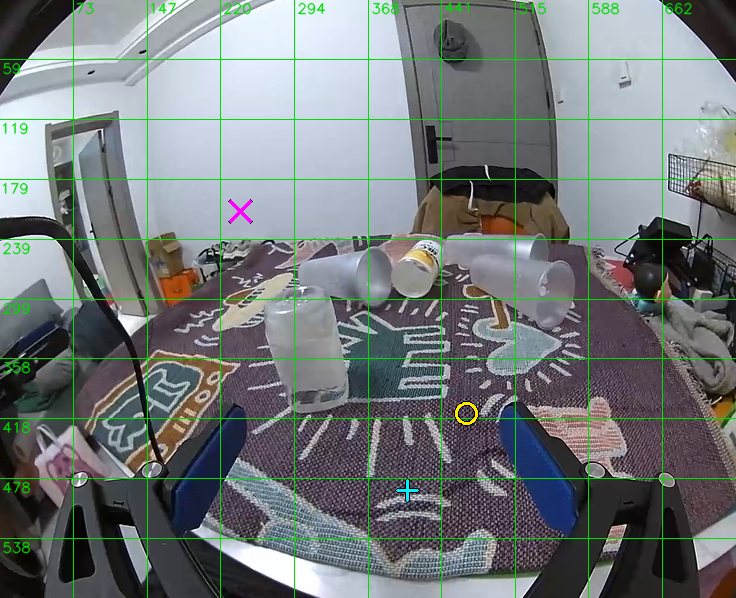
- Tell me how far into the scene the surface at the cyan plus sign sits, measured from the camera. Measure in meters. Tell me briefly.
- Around 0.185 m.
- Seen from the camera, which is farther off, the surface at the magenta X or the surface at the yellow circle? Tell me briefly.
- The surface at the magenta X is more distant.
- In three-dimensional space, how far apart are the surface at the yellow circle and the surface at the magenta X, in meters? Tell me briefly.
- Approximately 2.221 m.
